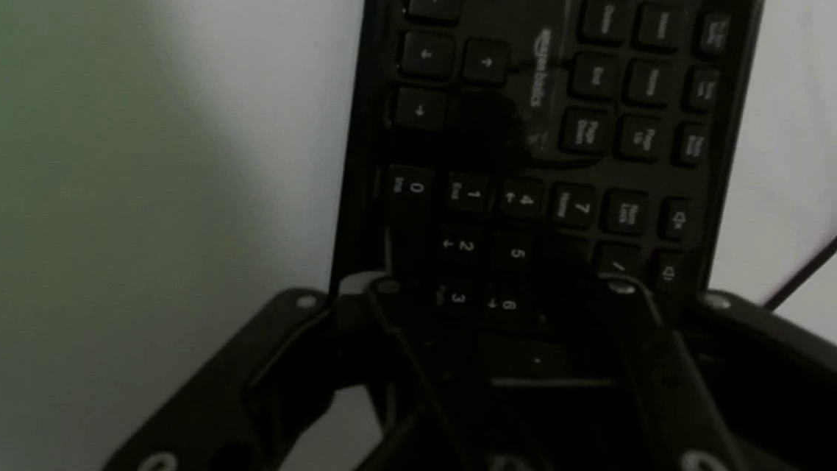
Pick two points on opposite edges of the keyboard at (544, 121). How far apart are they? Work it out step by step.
True size ≈ 13.5 cm
Edge pixels: (353, 98), (734, 145)
Apparent size = sqrt((734 - 353)^2 + (145 - 98)^2) = 384 px
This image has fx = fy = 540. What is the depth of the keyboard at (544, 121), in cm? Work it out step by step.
Depth = focal length * true size / apparent size = 540 * 13.5 / 384 = 19.0 cm
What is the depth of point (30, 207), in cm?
20.1
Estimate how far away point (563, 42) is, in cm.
18.7
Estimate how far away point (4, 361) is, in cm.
20.8
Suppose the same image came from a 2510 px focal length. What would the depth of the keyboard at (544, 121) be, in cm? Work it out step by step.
Depth = focal length * true size / apparent size = 2510 * 13.5 / 384 = 88.2 cm
